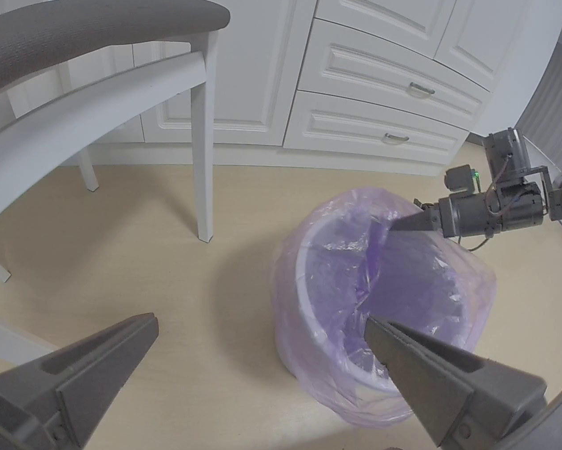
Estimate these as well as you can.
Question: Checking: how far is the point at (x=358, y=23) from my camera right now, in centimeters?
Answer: 41.8 cm

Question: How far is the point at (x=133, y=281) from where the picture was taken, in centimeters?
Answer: 40.1 cm

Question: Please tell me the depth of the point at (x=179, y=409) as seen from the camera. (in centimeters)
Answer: 28.9 cm

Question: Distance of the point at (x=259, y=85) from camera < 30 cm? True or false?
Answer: False

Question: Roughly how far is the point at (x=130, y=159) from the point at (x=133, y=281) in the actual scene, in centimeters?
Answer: 39.5 cm

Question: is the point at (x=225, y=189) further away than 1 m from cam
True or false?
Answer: False

